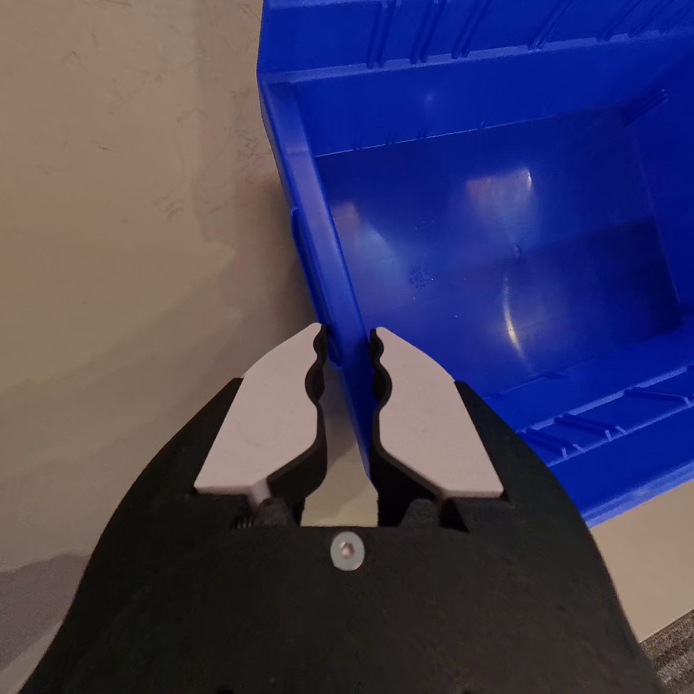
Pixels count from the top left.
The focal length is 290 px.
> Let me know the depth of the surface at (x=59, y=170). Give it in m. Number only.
0.162
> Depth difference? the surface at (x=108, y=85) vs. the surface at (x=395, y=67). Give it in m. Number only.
0.025
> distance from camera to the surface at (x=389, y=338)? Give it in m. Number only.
0.116
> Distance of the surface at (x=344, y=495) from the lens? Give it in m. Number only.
0.183
